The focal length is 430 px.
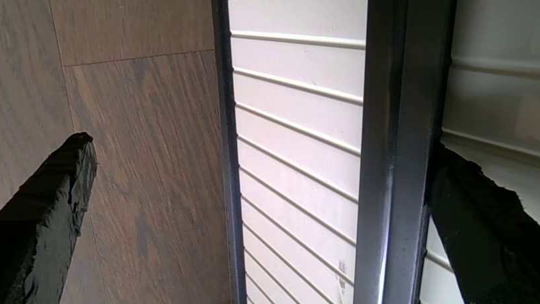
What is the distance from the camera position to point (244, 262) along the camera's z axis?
1.020 ft

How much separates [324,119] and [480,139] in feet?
0.228

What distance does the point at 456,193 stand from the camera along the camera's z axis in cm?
11.2

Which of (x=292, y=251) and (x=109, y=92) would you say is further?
(x=109, y=92)

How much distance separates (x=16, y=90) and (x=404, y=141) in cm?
29.3

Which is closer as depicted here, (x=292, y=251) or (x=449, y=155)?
(x=449, y=155)

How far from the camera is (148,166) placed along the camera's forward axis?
0.377 meters

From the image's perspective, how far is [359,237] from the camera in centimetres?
16.3

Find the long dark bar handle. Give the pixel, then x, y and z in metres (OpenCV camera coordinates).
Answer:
[392, 202], at (0.039, 0.016, 0.142)

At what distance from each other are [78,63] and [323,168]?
0.232 metres

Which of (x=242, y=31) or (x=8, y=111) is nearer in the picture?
(x=242, y=31)

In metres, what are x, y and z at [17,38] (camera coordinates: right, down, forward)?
(-0.185, -0.084, 0.298)

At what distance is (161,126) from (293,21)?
0.213 meters

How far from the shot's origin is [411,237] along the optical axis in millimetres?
143

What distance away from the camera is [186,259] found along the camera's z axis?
1.396ft

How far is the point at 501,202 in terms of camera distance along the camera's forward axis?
104 mm

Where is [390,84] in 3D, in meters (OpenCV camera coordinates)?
(0.034, -0.019, 0.131)

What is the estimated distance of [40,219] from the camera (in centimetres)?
8.4
